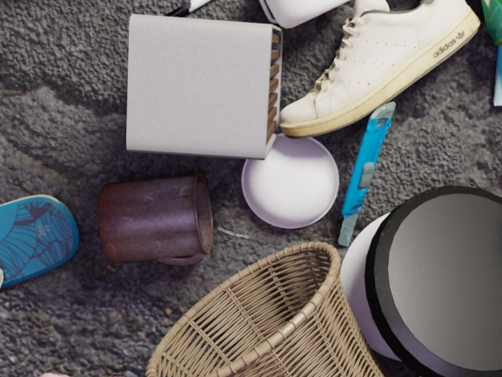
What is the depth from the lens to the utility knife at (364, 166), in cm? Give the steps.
Edge pixels: (385, 103), (338, 245)
True span across the view ≈ 16.1 cm
Apparent span = √((385 − 338)² + (245 − 103)²) = 150 px
Focal length ≈ 800 px
Distance = focal length × true span ÷ apparent span = 800 × 16.1 ÷ 150 = 85.9 cm
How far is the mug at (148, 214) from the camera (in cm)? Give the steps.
Edge pixels: (97, 219), (212, 219)
True span across the view ≈ 12.6 cm
Apparent span = 212 − 97 = 115 px
Distance = focal length × true span ÷ apparent span = 800 × 12.6 ÷ 115 = 87.7 cm
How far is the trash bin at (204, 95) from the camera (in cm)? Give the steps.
Edge pixels: (126, 87), (280, 87)
True span across the view ≈ 14.8 cm
Apparent span = 280 − 126 = 154 px
Distance = focal length × true span ÷ apparent span = 800 × 14.8 ÷ 154 = 76.9 cm
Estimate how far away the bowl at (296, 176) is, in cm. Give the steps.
Edge pixels: (241, 181), (339, 181)
True span across the view ≈ 10.9 cm
Apparent span = 339 − 241 = 98 px
Distance = focal length × true span ÷ apparent span = 800 × 10.9 ÷ 98 = 89.0 cm
